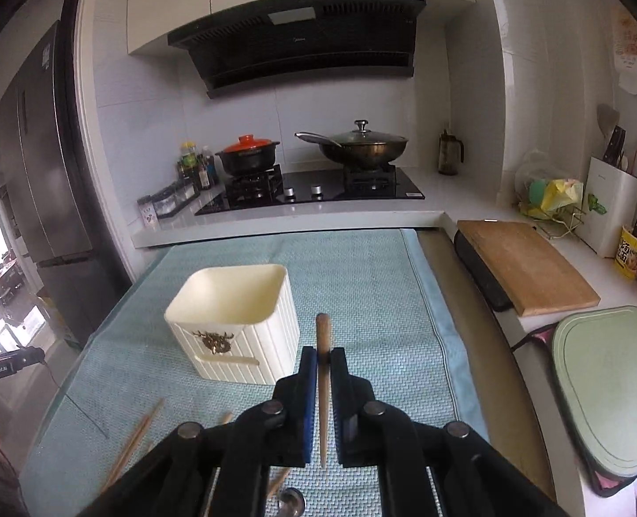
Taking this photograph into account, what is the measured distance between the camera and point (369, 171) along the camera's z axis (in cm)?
89.1

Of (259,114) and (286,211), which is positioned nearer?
(286,211)

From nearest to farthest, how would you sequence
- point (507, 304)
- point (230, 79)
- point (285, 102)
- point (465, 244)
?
point (507, 304)
point (465, 244)
point (230, 79)
point (285, 102)

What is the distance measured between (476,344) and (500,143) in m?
0.659

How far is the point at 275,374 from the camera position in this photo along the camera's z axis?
13.34 inches

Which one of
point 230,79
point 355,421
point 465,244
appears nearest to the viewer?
point 355,421

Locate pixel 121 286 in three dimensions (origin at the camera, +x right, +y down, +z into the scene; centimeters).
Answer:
(-78.2, 9.4, 86.6)

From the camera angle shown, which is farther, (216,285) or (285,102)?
(285,102)

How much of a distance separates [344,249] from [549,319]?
0.480 m

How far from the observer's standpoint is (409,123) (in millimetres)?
1074

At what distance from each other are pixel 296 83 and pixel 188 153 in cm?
59.2

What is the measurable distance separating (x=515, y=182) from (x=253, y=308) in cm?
79.9

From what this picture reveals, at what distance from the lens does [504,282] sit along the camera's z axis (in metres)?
0.371

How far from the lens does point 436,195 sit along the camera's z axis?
0.795 m

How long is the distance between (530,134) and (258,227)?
90.2cm

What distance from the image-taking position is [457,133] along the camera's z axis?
0.971m

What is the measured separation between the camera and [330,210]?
74.1cm

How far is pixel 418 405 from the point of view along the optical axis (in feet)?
0.981

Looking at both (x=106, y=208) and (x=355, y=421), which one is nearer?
(x=355, y=421)

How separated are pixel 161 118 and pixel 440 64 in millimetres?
1263

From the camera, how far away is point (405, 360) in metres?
0.361

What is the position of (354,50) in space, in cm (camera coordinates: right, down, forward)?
(13.5, -81.8, 81.9)

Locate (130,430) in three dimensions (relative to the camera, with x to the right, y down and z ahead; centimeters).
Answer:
(-29.3, 25.6, 27.6)
